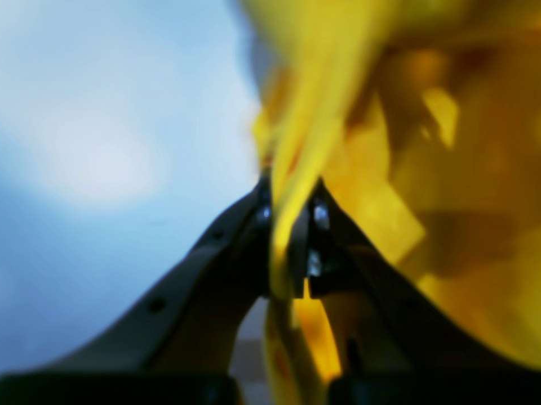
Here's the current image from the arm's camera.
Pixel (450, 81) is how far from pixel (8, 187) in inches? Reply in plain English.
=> Roughly 8.8 inches.
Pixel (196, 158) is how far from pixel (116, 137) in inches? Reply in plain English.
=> Roughly 1.5 inches.
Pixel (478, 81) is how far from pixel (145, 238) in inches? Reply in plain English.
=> Roughly 7.3 inches.
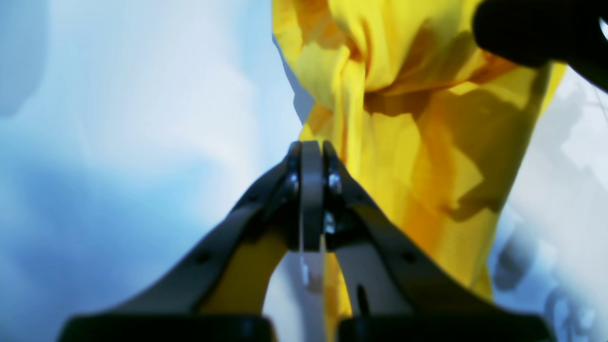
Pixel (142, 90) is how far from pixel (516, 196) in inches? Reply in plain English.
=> Roughly 13.4 inches.
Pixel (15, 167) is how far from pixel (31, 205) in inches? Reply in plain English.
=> Roughly 1.4 inches.
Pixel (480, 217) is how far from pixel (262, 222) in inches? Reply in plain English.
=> Roughly 7.6 inches.
